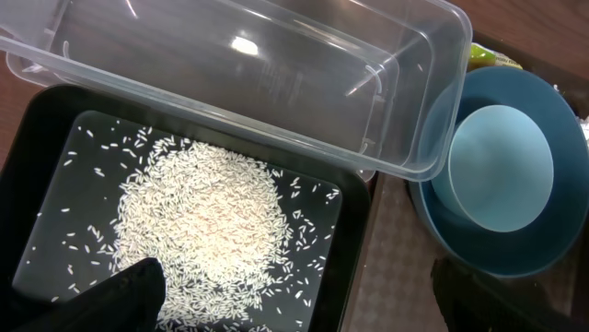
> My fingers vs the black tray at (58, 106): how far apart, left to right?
18.8 cm to the left
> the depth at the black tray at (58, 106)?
roughly 23.3 cm
